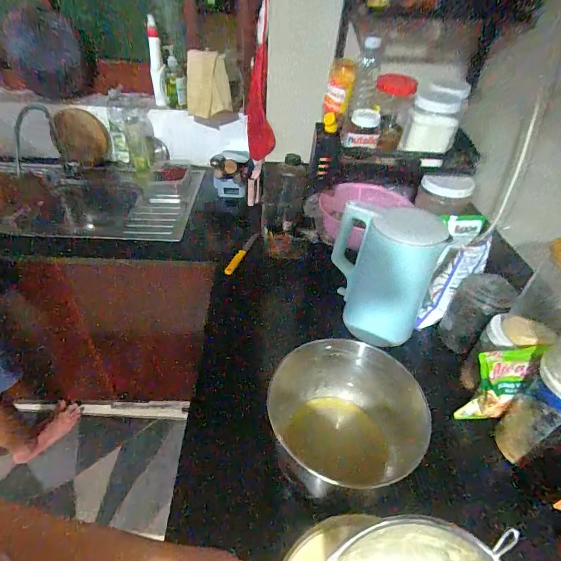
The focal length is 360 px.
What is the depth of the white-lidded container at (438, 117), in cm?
77.4
